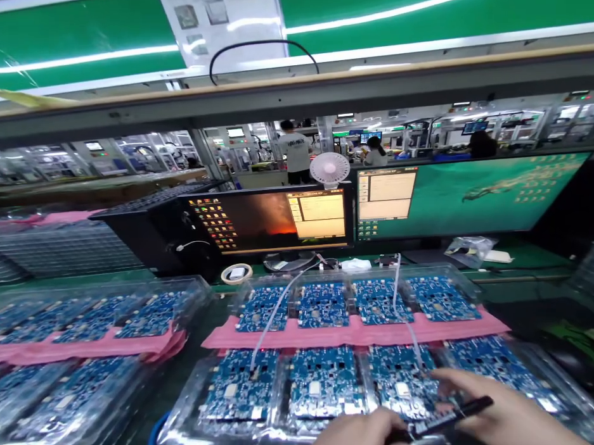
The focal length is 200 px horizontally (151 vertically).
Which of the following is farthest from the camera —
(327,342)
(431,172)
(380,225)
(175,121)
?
(175,121)

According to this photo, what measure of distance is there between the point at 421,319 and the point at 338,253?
429mm

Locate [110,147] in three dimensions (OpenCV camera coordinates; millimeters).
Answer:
(-3206, -1729, 3918)

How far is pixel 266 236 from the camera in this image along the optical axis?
650 mm

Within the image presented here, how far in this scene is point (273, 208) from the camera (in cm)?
56.4

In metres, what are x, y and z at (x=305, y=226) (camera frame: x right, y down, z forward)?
(0.028, 0.017, 0.607)

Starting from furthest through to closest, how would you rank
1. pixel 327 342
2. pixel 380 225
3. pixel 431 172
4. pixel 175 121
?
pixel 175 121 → pixel 380 225 → pixel 431 172 → pixel 327 342

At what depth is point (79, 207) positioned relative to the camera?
1.201 m

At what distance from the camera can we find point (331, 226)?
0.598m

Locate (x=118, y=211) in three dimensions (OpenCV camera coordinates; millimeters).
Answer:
(-405, -35, 514)

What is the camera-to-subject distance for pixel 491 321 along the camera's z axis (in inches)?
14.01

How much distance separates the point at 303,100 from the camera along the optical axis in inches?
17.45

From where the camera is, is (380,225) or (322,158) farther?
(380,225)

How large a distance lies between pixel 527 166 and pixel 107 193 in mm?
1667

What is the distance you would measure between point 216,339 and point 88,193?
1.259 metres

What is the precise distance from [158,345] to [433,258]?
29.32 inches

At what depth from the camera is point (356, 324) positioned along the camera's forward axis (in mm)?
406

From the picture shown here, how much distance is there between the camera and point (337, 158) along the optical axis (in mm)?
458

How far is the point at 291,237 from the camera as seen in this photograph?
644mm

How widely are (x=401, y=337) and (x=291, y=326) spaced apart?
219mm

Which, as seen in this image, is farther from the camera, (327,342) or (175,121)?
(175,121)

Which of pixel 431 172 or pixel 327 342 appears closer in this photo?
pixel 327 342

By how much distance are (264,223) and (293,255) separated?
0.217m
